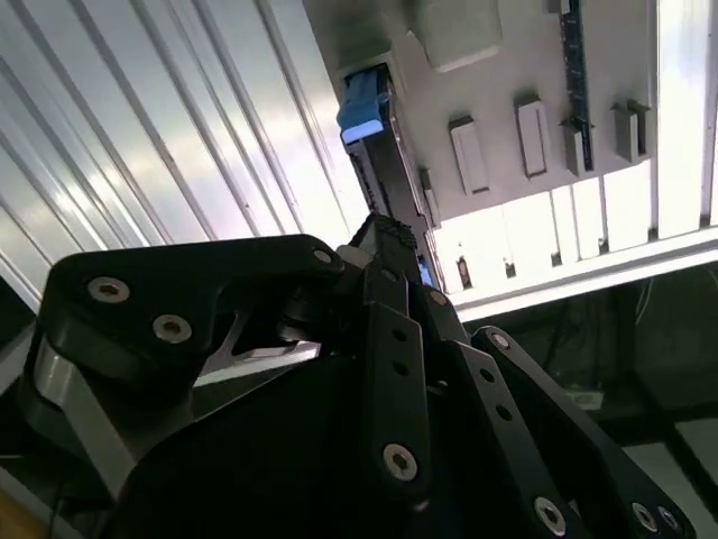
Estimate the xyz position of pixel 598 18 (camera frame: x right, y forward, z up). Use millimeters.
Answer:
(156, 284, 160)

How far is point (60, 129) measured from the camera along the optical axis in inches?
13.68

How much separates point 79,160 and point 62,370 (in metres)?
0.355

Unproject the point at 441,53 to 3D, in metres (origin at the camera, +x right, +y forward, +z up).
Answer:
(0.033, 0.174, 0.084)

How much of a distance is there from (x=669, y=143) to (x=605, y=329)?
49.77 inches

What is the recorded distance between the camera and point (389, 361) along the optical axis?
3.28 inches

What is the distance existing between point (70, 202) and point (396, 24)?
0.307 metres

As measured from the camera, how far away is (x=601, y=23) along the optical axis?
11.23 inches

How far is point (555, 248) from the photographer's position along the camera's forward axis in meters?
0.386

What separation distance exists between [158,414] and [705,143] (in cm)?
41.0

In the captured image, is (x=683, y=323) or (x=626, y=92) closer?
(x=626, y=92)

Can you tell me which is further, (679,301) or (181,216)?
(679,301)

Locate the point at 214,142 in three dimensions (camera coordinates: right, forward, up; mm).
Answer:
(-111, 348, 98)

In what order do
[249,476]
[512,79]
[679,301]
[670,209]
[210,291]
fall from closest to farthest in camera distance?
[249,476] → [210,291] → [512,79] → [670,209] → [679,301]

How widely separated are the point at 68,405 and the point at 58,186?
0.376 meters

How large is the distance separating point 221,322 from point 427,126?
268mm

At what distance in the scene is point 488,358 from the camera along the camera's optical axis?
0.334ft

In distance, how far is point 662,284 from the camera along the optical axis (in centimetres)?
134.2

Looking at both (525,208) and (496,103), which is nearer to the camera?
(496,103)

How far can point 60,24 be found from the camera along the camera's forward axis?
1.008 ft

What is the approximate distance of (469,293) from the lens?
41.3 centimetres

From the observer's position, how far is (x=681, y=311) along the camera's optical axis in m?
1.387

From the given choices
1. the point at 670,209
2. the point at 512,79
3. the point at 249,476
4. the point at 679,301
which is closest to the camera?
the point at 249,476
